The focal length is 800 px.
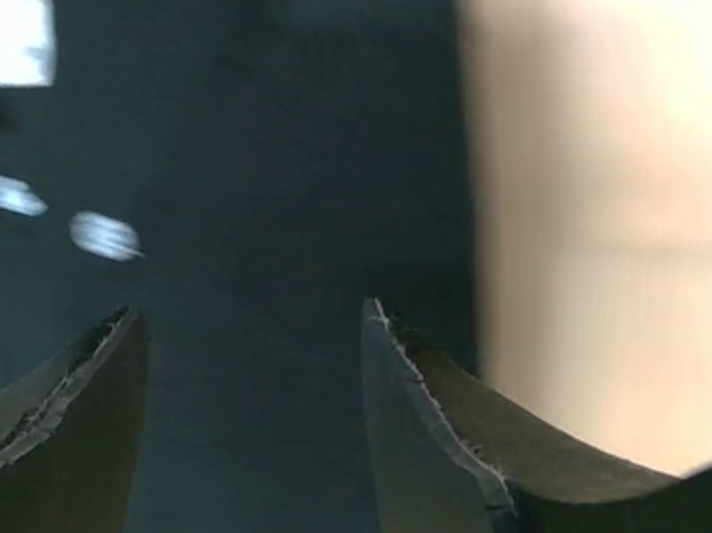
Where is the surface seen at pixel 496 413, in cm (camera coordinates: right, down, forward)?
(1.6, 1.7, 9.4)

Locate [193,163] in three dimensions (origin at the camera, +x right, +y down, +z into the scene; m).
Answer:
(-0.042, -0.026, 0.199)

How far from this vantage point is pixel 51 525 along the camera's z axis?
0.280ft

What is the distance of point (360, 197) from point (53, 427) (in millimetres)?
113

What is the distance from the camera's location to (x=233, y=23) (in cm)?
19.1

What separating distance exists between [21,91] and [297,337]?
0.110m

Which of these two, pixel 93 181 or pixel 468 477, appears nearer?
pixel 468 477

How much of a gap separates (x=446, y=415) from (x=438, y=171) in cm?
9.9

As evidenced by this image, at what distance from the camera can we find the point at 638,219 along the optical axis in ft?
0.678

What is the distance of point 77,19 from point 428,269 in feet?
0.384

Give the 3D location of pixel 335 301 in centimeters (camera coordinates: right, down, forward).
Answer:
(-0.5, 0.9, 20.0)

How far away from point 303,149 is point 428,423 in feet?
0.361

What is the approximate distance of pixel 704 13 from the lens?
0.620 ft

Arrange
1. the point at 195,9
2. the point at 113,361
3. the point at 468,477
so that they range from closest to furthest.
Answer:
the point at 468,477 < the point at 113,361 < the point at 195,9

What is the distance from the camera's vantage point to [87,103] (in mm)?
211

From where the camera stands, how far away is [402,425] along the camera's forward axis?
0.100 m

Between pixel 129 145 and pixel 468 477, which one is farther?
pixel 129 145

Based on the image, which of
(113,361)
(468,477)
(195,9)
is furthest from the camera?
(195,9)

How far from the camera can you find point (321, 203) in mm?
191

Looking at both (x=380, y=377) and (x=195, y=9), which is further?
(x=195, y=9)

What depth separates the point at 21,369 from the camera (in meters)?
0.247

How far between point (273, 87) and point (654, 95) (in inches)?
3.65

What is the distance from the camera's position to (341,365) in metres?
0.206
